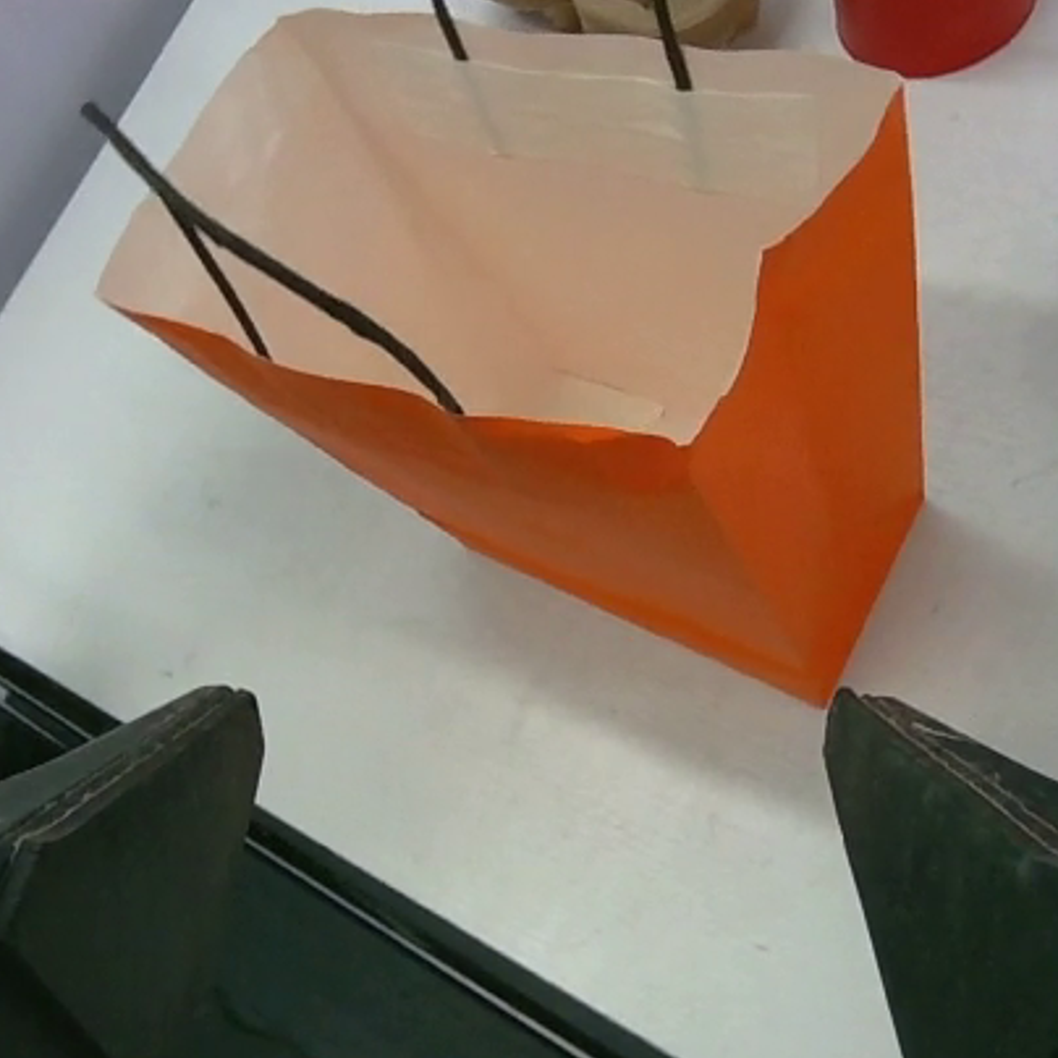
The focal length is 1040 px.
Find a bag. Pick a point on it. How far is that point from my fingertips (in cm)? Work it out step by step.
Where the fingertips would meet: at (524, 658), depth ≈ 14.9 cm
Bag: at (616, 276), depth ≈ 39.8 cm
Forward = object depth - fingertip depth = 39.8 - 14.9 = 24.9 cm
Right of the fingertips ≈ 3.1 cm
Down from the fingertips ≈ -11.6 cm
Straight-line distance = sqrt(forward^2 + right^2 + down^2) = sqrt(24.9^2 + 3.1^2 + (-11.6)^2) = 27.6 cm
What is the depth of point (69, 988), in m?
0.09
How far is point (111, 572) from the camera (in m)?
0.64
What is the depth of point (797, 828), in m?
0.44
